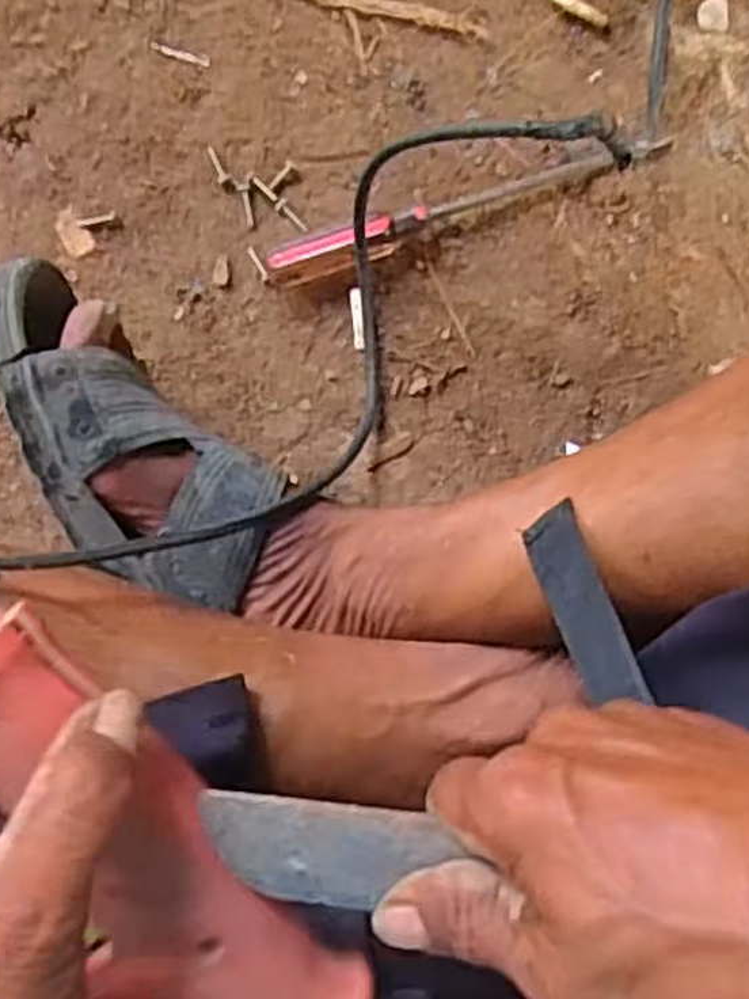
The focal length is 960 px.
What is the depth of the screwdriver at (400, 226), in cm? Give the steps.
Edges: (269, 274), (671, 140)
Physical size across the line of sight ≈ 20.5 cm
Size in the image = √((671 - 269)² + (274 - 140)²) = 424 px
Distance from the camera = focal length · physical size / size in the image = 960 · 20.5 / 424 = 46.4 cm
